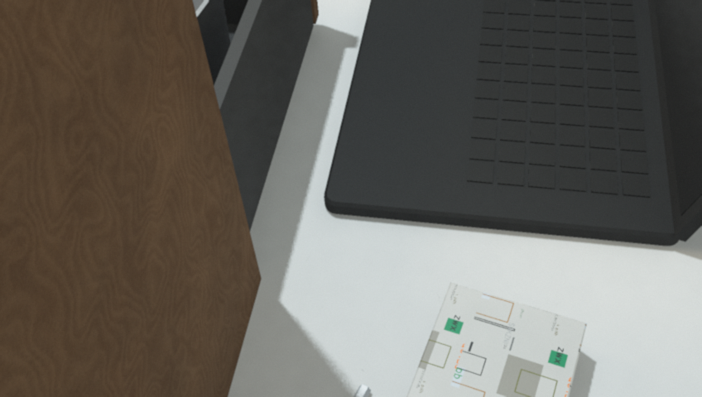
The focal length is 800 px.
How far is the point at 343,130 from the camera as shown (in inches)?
21.13

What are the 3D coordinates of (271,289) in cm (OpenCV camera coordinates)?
(-4.7, 5.4, 47.3)

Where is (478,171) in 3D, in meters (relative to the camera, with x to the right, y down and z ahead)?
(0.080, -0.017, 0.506)

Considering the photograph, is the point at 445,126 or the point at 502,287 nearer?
the point at 502,287

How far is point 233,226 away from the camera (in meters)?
0.411

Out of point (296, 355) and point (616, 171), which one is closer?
point (296, 355)

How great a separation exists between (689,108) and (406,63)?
19.3cm

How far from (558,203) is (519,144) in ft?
0.171

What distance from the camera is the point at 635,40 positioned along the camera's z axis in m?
0.578

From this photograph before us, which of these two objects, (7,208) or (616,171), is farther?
(616,171)

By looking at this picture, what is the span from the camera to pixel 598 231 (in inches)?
18.69

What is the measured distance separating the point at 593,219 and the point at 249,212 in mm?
207

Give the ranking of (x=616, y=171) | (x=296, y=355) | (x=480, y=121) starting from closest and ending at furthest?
1. (x=296, y=355)
2. (x=616, y=171)
3. (x=480, y=121)

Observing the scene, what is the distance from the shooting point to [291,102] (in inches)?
22.60

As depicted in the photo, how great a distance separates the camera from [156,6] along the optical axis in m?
0.288

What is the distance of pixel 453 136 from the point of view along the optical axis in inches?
20.78

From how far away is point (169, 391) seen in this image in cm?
34.0

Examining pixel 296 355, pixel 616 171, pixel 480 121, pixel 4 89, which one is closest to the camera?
pixel 4 89

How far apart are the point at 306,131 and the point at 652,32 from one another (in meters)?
0.263

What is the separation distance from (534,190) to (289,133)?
0.172m

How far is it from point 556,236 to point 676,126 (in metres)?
0.106

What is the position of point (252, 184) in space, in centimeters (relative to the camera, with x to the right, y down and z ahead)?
(-6.0, -0.9, 48.8)

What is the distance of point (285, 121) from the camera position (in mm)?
562
